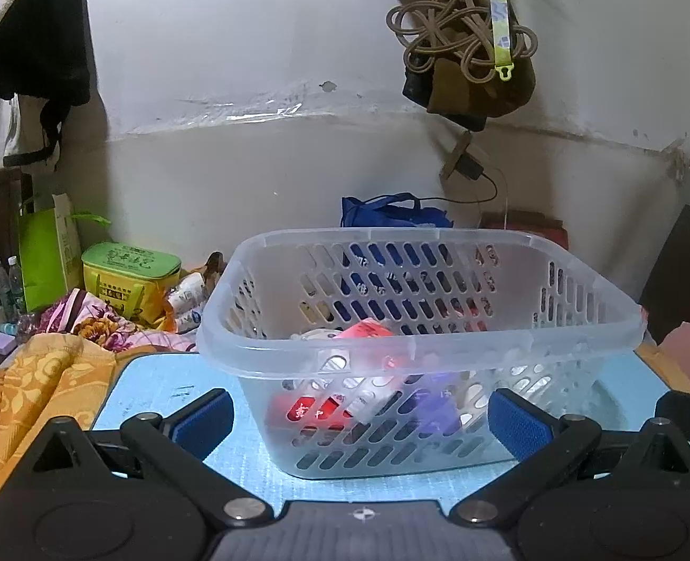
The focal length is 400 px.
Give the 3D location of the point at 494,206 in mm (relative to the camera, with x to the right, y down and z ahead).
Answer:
(394, -200, 979)

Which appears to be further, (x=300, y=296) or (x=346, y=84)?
(x=346, y=84)

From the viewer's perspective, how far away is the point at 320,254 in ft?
1.14

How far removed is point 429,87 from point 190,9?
2.117 feet

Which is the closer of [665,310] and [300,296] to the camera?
[300,296]

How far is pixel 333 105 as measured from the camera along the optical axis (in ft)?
2.92

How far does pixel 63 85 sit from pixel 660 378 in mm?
1263

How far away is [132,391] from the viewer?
1.072ft

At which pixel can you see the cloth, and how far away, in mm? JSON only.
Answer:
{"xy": [27, 393], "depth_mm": 575}

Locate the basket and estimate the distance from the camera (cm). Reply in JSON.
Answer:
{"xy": [413, 344], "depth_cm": 18.2}

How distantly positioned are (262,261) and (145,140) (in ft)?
2.71

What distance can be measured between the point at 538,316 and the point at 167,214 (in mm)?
954

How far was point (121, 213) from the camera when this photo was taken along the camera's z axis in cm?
97.9

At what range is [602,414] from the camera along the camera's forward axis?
0.29 meters

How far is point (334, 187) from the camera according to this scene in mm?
970

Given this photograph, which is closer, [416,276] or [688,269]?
[416,276]

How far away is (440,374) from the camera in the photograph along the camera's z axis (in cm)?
20.0

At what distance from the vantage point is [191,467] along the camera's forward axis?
0.07 meters

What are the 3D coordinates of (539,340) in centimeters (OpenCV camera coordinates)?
(10.2, 3.0, 18.6)
